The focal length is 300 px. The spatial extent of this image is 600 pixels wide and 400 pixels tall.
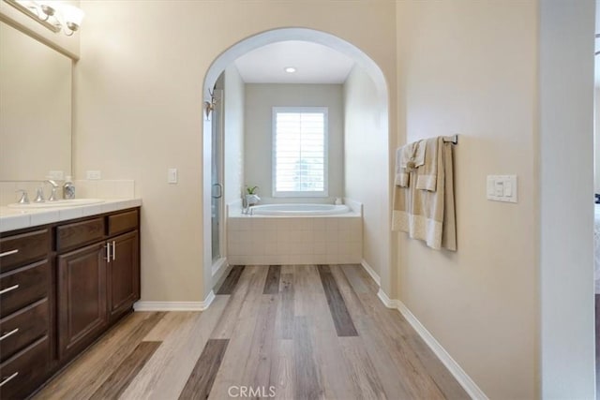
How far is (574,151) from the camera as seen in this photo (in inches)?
42.5

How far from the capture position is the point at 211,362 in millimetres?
1768

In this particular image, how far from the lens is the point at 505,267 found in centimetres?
125

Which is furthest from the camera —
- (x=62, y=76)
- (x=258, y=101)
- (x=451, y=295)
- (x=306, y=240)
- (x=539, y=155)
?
(x=258, y=101)

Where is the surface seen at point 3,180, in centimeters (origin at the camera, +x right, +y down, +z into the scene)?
(-192, -13, 195)

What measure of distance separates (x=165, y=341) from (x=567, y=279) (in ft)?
7.15

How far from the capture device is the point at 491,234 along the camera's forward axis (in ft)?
4.40

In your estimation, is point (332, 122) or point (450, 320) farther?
point (332, 122)

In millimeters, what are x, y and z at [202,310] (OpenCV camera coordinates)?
(-807, 920, 2510)

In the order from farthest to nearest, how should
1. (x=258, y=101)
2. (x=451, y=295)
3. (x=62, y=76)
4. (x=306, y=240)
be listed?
(x=258, y=101), (x=306, y=240), (x=62, y=76), (x=451, y=295)

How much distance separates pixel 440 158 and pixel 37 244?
2135 millimetres

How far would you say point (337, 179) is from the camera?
5395 millimetres

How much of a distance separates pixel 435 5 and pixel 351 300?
2.30m

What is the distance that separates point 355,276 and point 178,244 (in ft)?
6.30

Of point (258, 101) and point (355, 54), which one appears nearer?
point (355, 54)

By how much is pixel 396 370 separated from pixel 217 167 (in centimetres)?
288

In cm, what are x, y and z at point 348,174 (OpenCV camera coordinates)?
(79, -41, 494)

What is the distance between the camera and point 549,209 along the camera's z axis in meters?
1.08

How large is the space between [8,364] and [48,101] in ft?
6.06

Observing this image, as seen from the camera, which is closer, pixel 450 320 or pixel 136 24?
pixel 450 320

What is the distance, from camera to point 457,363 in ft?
5.32

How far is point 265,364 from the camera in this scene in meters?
1.75

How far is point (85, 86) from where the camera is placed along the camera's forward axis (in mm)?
2473
